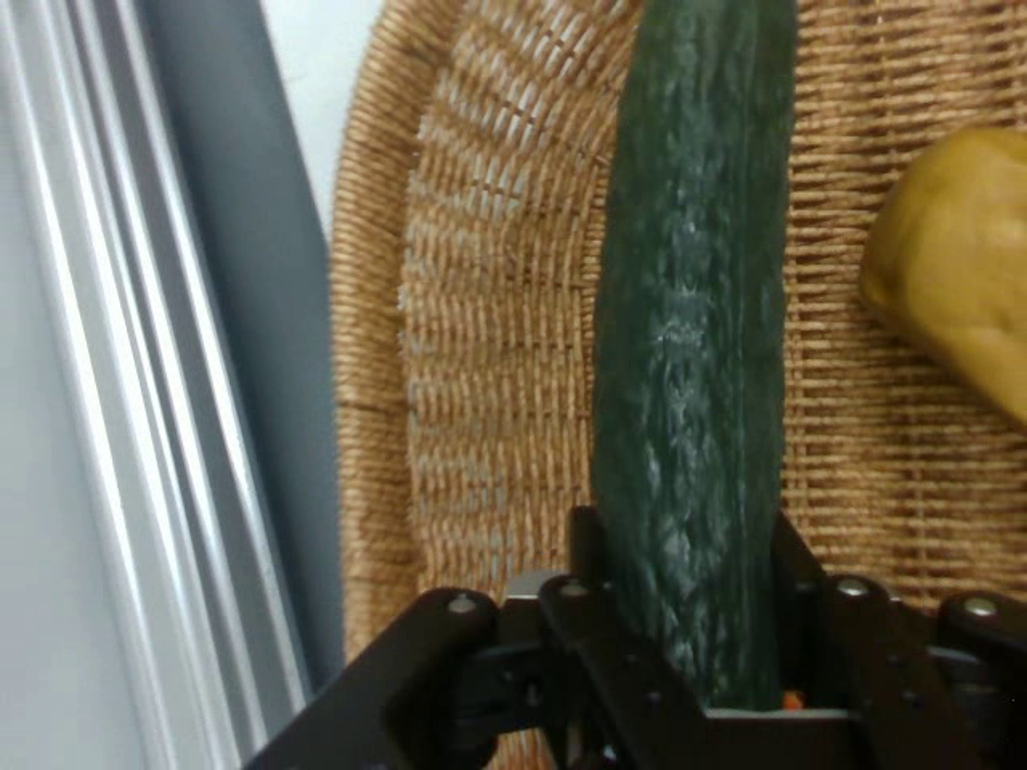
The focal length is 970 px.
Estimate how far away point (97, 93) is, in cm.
54.7
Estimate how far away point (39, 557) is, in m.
0.482
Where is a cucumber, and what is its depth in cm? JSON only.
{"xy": [690, 300], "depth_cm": 15.1}
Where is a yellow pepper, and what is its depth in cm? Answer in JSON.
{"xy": [942, 276], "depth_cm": 20.7}
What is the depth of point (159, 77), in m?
0.585
